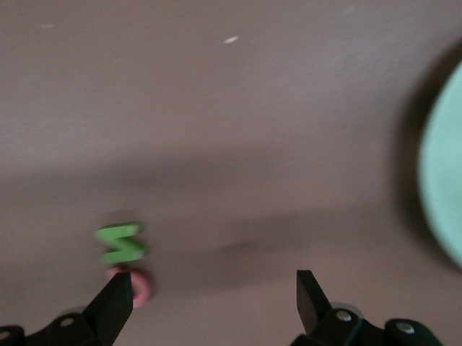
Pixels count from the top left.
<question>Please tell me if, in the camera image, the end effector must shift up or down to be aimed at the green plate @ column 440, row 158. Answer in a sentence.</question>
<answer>Camera frame says up.</answer>
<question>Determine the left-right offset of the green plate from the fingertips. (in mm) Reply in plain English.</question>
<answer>155 millimetres to the right to line up with the green plate.</answer>
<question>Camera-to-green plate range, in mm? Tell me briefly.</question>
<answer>Close to 191 millimetres.</answer>
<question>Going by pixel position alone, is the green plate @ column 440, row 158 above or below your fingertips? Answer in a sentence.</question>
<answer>The green plate @ column 440, row 158 appears above the fingertips in the camera image.</answer>
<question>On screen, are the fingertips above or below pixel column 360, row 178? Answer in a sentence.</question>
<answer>The fingertips appear below pixel column 360, row 178 in the picture.</answer>
